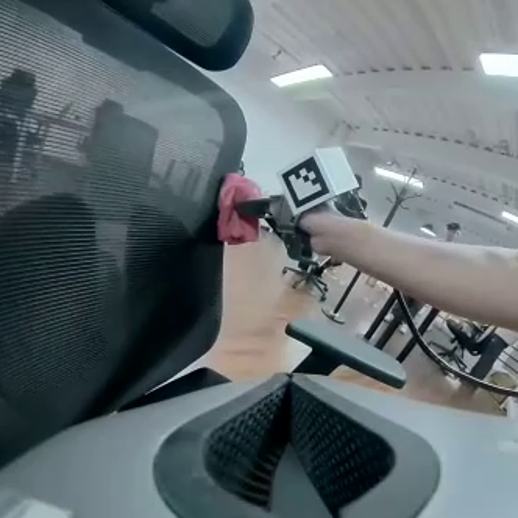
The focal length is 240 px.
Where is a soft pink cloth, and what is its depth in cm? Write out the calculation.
Location: (236, 230)
Edges: (240, 175), (240, 244)
Size in the image = 244 - 175 = 69 px
Physical size ~ 11.9 cm
Distance = focal length * physical size / size in the image = 240 * 11.9 / 69 = 41.4 cm
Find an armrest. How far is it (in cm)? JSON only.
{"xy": [329, 340], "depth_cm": 40.3}
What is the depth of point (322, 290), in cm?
263.2
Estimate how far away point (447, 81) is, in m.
1.701
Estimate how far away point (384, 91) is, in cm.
229.1
